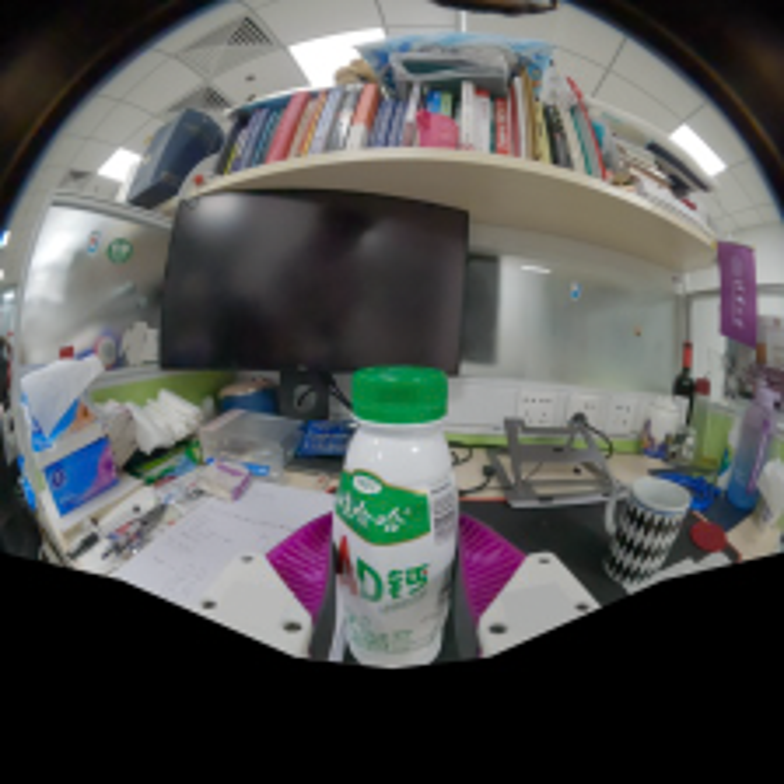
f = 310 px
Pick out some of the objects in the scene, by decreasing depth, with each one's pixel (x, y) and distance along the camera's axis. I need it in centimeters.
1. black computer monitor: [285, 281], 47.2 cm
2. clear plastic container: [260, 442], 41.8 cm
3. gray metal laptop stand: [596, 484], 41.4 cm
4. white paper sheet: [180, 565], 19.4 cm

